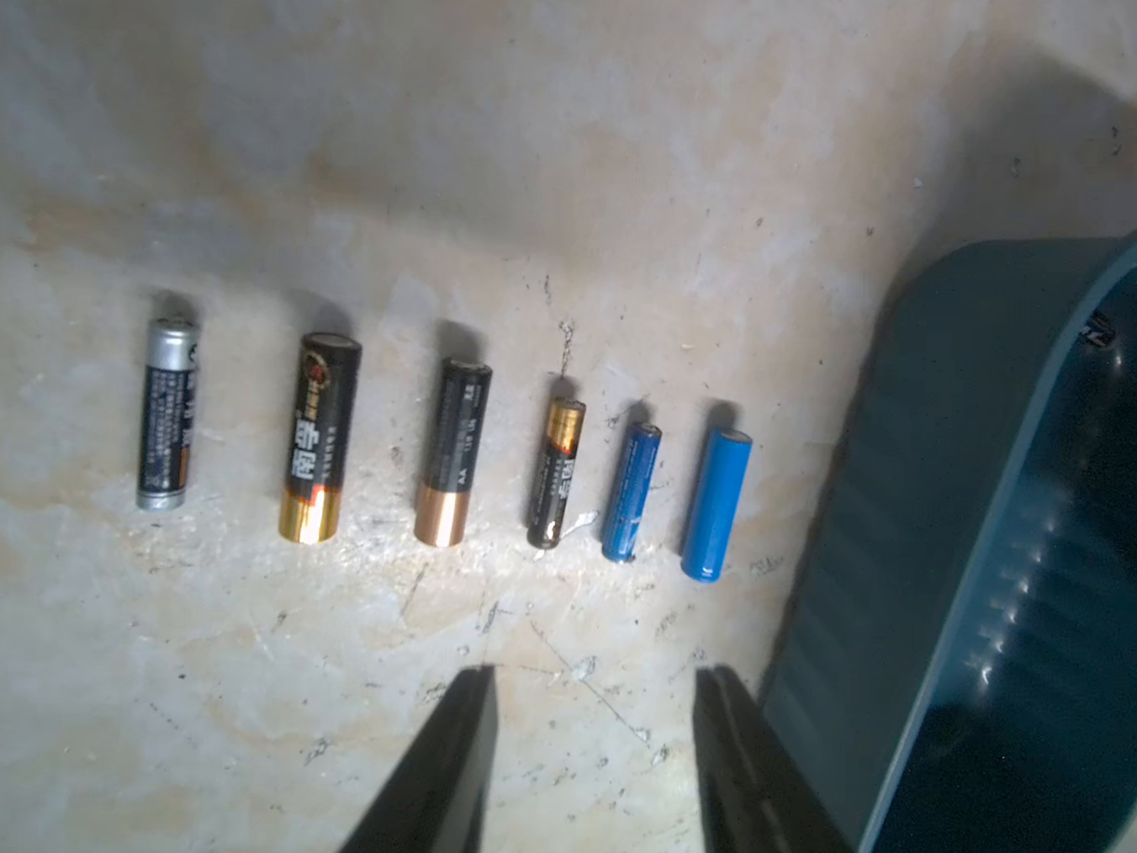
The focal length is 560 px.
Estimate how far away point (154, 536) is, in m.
0.143
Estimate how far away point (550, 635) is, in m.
0.191
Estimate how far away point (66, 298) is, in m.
0.125
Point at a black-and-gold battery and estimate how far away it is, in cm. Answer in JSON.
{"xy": [330, 357], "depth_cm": 13.4}
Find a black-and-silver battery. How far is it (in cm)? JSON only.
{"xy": [172, 336], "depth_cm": 12.6}
